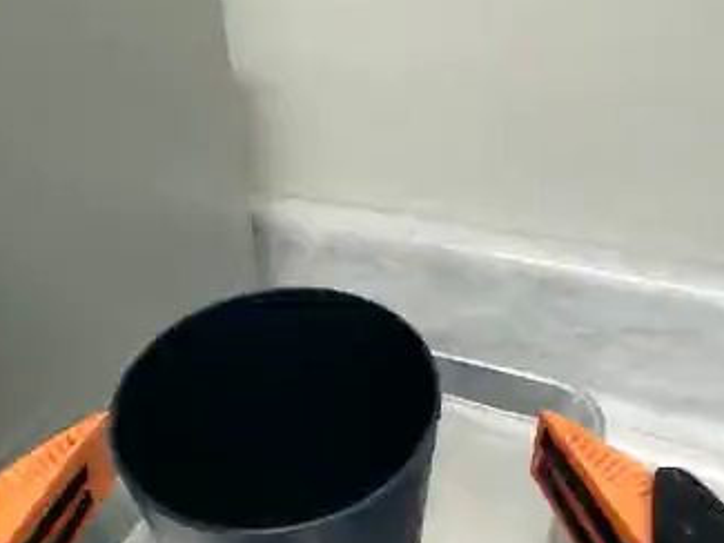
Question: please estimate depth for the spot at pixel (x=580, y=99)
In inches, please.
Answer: Somewhere near 12.4 in.

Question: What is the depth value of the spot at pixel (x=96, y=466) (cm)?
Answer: 16.1 cm, roughly.

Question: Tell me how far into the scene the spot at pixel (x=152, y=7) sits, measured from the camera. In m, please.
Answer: It's about 0.242 m away.

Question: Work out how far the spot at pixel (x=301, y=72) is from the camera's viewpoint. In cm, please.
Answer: Estimated at 36.7 cm.

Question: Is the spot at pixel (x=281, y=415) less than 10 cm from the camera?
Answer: Nope.

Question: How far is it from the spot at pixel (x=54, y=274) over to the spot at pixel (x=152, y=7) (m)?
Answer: Approximately 0.128 m.

